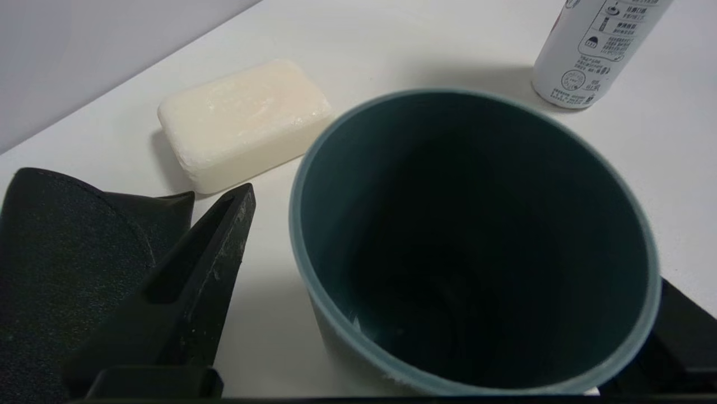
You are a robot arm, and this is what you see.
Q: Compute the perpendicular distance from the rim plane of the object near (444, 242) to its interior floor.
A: about 3.9 inches
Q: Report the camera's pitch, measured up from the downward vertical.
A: about 35 deg
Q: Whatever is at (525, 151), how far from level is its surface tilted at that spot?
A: about 83 deg
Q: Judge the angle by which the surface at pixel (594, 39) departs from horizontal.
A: about 88 deg
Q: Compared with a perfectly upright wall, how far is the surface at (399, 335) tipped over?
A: about 81 deg
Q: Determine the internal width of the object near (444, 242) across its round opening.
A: about 2.5 inches
